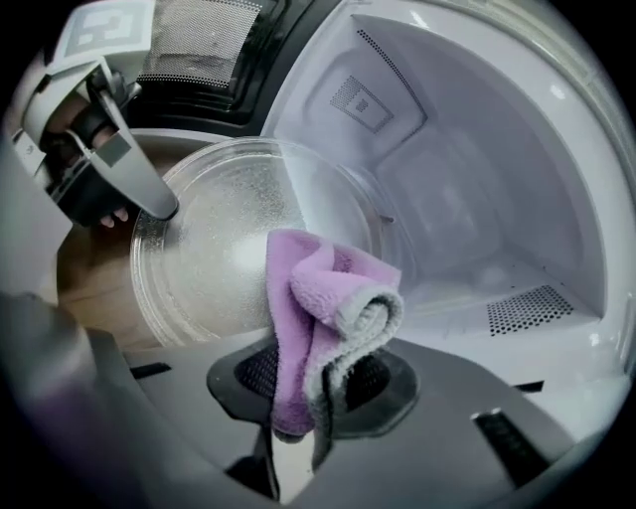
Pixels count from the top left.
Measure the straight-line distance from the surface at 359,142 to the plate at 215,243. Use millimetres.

~311 mm

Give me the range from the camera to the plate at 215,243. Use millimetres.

~126 mm

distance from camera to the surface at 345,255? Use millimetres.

~104 mm

